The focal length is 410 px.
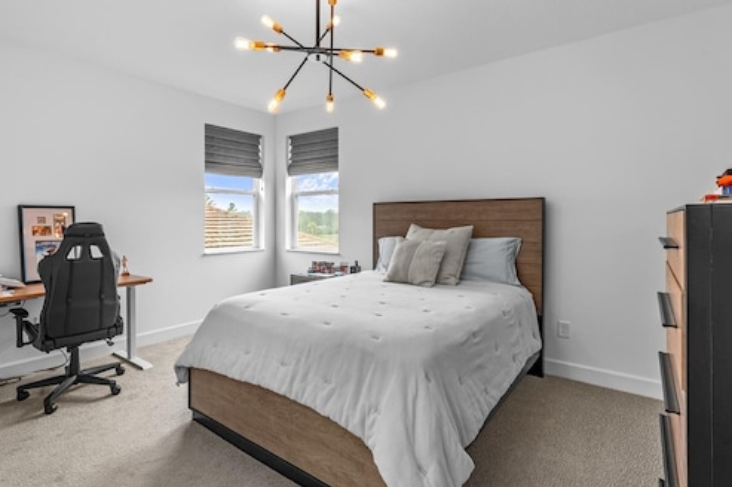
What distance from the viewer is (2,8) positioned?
2.36m

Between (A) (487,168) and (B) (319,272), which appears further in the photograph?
(B) (319,272)

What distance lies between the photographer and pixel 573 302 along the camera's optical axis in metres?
3.32

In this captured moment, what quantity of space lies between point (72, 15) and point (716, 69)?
13.7ft

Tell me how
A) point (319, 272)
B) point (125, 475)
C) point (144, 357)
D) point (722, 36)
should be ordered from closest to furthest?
point (125, 475) → point (722, 36) → point (144, 357) → point (319, 272)

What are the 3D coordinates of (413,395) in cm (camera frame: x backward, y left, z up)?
(-159, -17, -57)

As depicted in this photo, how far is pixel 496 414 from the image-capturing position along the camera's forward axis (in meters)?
2.67

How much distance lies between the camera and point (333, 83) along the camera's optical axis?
3.97m

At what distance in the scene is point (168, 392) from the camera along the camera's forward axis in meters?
2.85

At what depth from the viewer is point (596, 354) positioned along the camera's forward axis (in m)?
3.25

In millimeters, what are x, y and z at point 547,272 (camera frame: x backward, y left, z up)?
(-3400, -1422, -220)

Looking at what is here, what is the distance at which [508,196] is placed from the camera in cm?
355

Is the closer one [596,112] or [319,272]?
[596,112]

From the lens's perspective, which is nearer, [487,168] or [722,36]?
[722,36]

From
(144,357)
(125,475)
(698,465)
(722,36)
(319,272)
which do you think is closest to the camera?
(698,465)

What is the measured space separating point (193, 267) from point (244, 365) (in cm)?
246

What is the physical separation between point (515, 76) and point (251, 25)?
2148mm

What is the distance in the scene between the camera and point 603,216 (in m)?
3.16

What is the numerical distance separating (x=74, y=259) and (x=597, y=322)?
145 inches

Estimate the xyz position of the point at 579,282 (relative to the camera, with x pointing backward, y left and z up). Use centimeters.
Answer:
(-328, -161, -29)

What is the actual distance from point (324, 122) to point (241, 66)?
1.37m

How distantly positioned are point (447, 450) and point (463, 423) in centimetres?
20

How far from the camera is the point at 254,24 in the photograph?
106 inches
